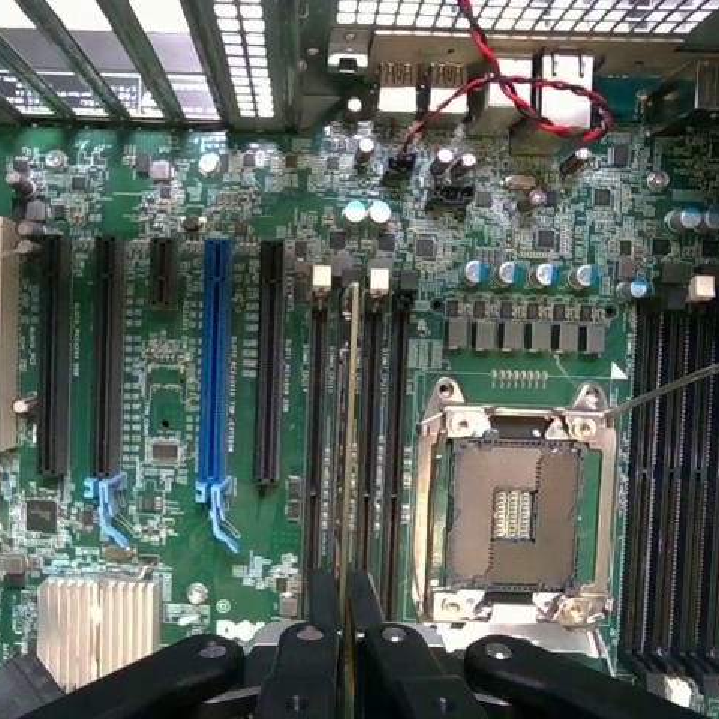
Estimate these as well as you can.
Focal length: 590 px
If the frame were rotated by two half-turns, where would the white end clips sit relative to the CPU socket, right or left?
Left.
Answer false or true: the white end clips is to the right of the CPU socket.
False.
